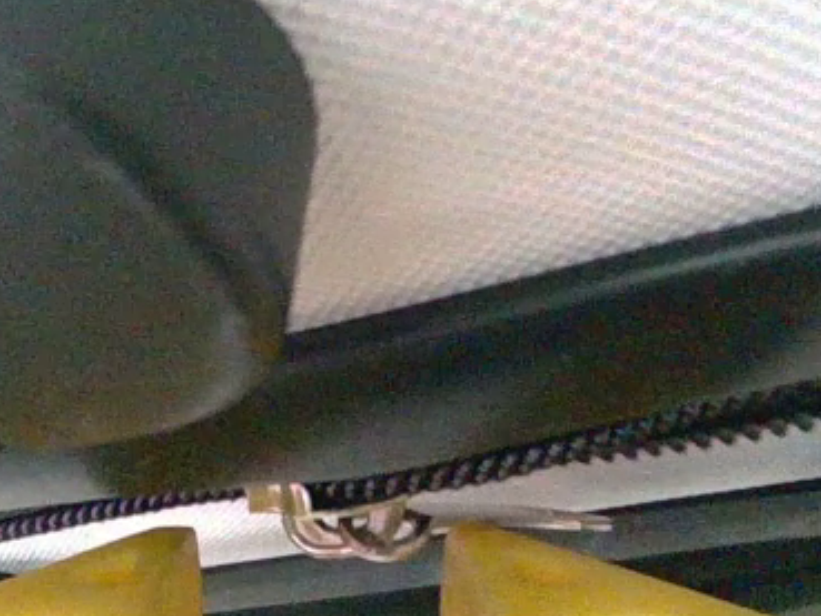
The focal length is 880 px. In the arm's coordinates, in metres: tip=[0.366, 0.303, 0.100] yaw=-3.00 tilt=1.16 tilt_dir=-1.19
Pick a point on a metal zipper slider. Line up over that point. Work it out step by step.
Metal zipper slider: pixel (383, 530)
Spot straight below the gripper: (329, 571)
Offset right in the image ≈ 0.007 m
Offset up in the image ≈ 0.003 m
Image right, in the arm's axes = (cos(yaw), sin(yaw)) = (cos(-3.00), sin(-3.00)) = (-0.990, -0.141)
Image up, in the arm's axes = (-sin(yaw), cos(yaw)) = (0.141, -0.990)
Move = offset right · image right + offset up · image up = 0.007 · (-0.990, -0.141) + 0.003 · (0.141, -0.990) = (-0.007, -0.004) m
Goal = tip + move = (0.366, 0.303) + (-0.007, -0.004) = (0.359, 0.299) m
Length of the move = √((-0.007)² + (-0.004)²) = 0.008 m
Already lined up (within 0.02 m)? 0.008 < 0.02, so yes
